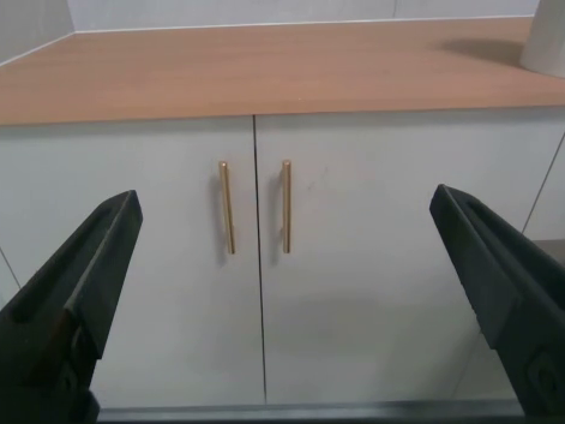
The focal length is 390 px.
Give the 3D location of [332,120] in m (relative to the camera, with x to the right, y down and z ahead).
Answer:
(0.059, -0.109, 0.478)

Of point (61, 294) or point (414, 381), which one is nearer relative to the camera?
point (61, 294)

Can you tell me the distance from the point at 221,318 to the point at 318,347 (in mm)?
196

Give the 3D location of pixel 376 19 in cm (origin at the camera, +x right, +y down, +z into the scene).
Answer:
(22.0, -45.6, 95.1)

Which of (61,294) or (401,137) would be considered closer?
(61,294)

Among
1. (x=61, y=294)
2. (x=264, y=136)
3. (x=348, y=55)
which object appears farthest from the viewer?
(x=348, y=55)

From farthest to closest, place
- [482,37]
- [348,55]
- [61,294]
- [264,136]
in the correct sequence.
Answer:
1. [482,37]
2. [348,55]
3. [264,136]
4. [61,294]

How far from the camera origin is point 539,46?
1.716 feet

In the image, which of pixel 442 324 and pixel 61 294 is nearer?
pixel 61 294

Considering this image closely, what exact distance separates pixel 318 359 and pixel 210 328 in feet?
0.73

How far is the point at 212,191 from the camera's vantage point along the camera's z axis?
1.717 feet

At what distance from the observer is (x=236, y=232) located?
56.6cm

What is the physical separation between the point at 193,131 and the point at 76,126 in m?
0.14

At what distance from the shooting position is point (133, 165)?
1.618 ft

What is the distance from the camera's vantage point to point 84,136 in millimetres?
468

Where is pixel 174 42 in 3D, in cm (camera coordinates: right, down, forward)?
(-21.6, -33.7, 77.4)

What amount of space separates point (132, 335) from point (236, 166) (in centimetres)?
38.9

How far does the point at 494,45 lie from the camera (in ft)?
2.28

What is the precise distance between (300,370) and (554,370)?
0.75 m

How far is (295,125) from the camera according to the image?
478 mm

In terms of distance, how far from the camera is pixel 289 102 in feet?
1.50

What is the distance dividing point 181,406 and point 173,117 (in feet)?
2.26

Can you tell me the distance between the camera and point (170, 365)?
0.74 meters
